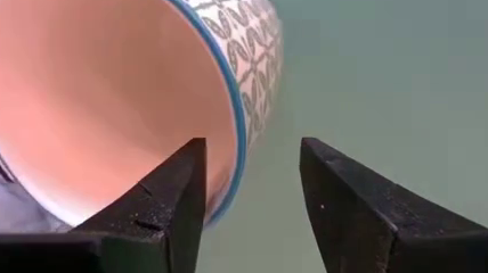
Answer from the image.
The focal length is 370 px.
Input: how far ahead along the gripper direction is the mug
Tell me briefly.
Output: The mug: 0.03 m.
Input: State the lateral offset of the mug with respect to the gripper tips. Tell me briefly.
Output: 0.06 m left, roughly.
